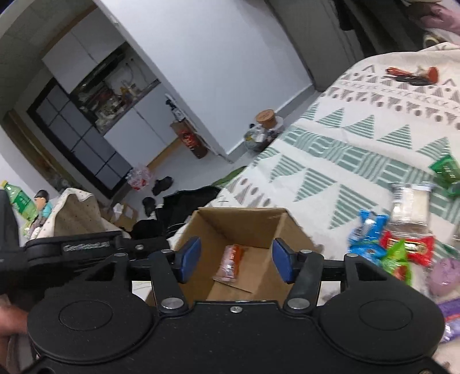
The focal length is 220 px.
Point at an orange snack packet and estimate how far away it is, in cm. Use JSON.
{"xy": [231, 260], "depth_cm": 30.6}
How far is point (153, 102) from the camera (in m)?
2.183
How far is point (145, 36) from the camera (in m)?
0.938
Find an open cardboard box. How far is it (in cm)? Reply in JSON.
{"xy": [244, 224], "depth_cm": 28.0}
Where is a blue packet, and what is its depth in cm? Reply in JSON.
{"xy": [366, 230], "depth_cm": 21.3}
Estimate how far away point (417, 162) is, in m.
0.230
